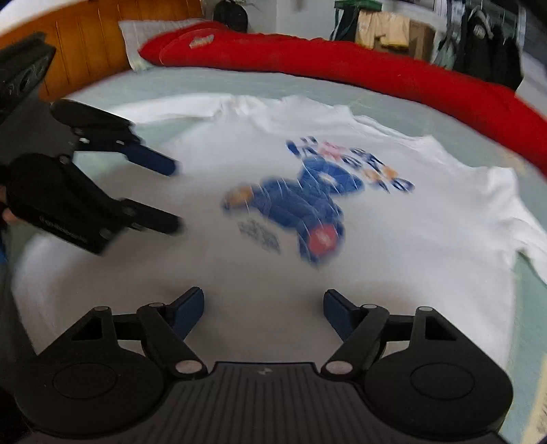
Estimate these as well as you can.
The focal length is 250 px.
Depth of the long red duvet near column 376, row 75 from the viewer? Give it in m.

0.514

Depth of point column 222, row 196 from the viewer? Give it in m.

0.218

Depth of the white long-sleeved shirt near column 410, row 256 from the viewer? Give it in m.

0.175

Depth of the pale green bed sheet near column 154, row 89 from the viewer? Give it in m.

0.575

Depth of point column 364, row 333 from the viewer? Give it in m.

0.074

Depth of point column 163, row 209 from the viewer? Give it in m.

0.207

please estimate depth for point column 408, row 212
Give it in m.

0.207

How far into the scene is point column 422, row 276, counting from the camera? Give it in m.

0.162

